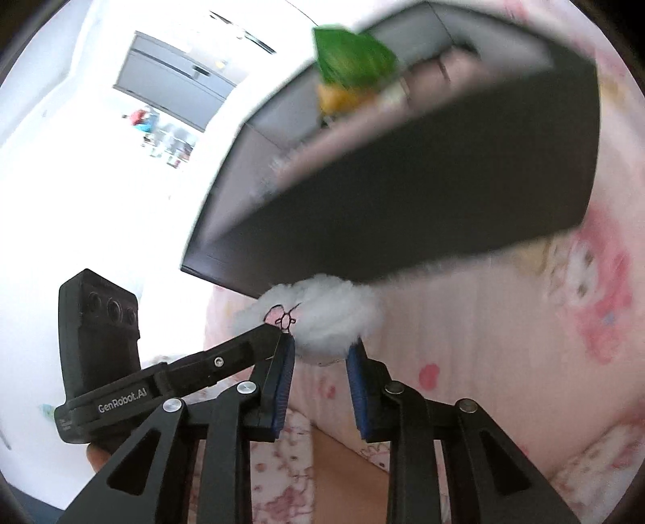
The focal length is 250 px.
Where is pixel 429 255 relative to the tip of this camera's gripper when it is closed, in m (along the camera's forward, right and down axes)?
(0.012, 0.065, -0.048)

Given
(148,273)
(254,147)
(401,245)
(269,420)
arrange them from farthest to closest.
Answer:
(148,273) > (254,147) > (401,245) > (269,420)

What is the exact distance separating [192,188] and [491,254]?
0.779m

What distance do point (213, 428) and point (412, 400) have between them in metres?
0.062

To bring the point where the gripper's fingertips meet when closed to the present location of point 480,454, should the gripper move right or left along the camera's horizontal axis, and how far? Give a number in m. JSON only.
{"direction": "right", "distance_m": 0.042}

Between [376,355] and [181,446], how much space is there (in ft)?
0.419

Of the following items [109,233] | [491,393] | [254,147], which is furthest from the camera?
[109,233]

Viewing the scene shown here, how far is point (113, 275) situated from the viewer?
1.651 m

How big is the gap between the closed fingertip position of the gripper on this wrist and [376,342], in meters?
0.046

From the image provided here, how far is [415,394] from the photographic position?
74mm

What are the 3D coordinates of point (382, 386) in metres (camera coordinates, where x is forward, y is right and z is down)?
(0.081, 0.022, 0.040)

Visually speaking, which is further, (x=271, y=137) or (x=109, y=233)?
(x=109, y=233)

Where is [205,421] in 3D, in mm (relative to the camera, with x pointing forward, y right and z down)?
(64, -37, 47)

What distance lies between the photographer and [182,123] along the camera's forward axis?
2207mm

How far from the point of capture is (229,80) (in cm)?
161.9

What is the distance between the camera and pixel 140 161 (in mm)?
1881

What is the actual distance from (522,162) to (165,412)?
16.3 cm

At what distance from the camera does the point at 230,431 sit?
5.7cm

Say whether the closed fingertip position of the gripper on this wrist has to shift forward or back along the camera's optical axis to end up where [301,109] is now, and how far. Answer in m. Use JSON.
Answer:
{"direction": "forward", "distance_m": 0.141}

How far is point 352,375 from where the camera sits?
0.297 feet

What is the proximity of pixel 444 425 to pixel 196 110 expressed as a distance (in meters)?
3.157

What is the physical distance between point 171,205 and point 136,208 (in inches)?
57.12

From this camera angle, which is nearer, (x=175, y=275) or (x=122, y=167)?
(x=175, y=275)

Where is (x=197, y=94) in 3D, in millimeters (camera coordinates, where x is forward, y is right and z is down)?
(1933, -1329, -1939)

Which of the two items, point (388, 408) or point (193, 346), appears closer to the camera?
point (388, 408)

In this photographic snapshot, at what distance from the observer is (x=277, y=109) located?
27.3 centimetres

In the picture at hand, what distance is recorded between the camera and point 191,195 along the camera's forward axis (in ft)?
2.157
